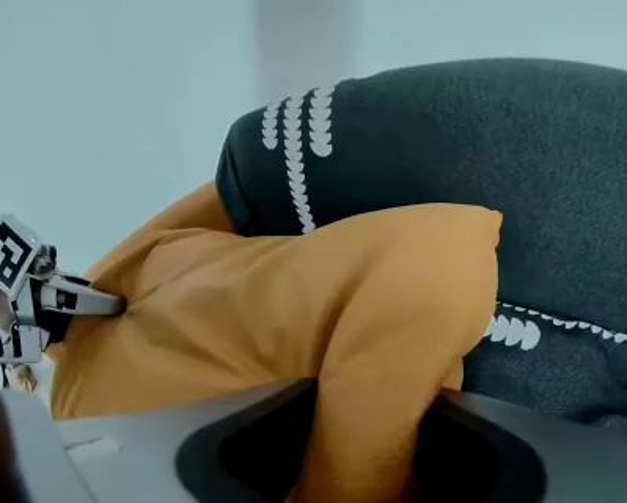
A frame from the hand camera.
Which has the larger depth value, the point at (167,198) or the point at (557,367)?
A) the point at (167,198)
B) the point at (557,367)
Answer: A)
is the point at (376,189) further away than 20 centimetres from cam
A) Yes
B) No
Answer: A)
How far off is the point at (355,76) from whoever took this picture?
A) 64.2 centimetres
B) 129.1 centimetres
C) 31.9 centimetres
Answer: C)
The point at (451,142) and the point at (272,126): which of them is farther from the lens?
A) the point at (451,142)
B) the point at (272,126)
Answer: B)
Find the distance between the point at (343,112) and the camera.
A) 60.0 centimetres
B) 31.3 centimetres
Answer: B)
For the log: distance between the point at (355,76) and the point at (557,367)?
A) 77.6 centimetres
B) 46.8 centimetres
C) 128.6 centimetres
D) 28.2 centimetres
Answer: B)
